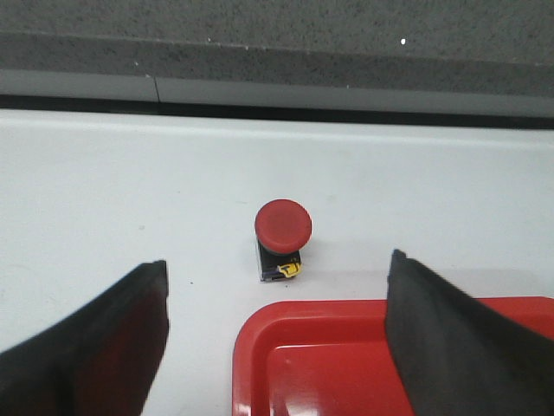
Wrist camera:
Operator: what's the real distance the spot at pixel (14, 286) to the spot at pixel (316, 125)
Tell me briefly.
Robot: roughly 291 millimetres
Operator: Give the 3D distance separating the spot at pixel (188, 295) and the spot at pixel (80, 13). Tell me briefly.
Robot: Just about 232 millimetres.
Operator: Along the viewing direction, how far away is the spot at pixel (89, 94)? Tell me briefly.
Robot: 393 millimetres.
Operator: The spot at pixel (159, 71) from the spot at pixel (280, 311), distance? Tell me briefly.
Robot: 217 millimetres or so.
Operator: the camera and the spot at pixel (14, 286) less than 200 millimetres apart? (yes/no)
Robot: no
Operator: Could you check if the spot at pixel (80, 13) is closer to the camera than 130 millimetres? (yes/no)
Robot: no
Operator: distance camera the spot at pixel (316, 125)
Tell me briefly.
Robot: The depth is 425 millimetres.
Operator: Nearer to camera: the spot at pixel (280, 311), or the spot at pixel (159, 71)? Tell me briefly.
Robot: Closer: the spot at pixel (280, 311)
